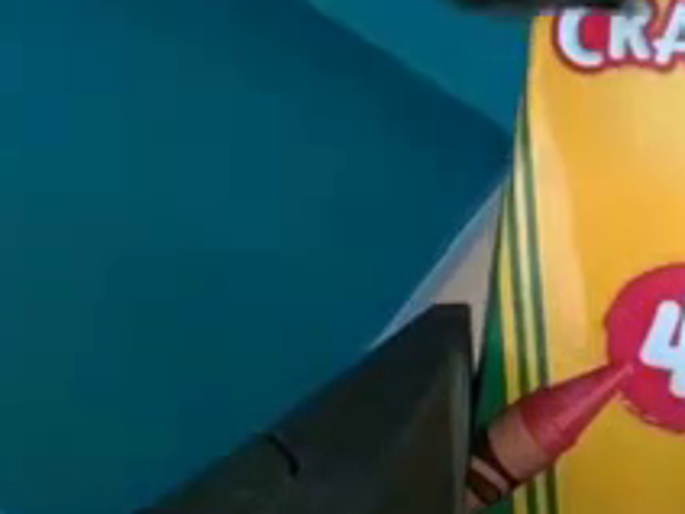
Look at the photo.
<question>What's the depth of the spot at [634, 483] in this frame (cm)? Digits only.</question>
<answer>9</answer>
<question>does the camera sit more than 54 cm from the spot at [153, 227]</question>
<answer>No</answer>
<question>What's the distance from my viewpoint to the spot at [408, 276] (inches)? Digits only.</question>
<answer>11</answer>
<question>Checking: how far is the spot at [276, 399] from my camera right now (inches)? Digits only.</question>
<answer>10</answer>
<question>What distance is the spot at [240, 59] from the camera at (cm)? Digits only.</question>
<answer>31</answer>
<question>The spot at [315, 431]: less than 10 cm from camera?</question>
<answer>Yes</answer>
